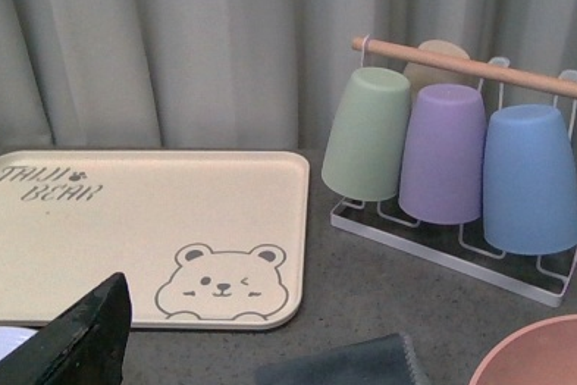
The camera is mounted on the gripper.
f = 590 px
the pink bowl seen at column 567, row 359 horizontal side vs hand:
right
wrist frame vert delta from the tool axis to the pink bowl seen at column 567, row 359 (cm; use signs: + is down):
21.7
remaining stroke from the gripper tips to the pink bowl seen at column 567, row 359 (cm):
17.3
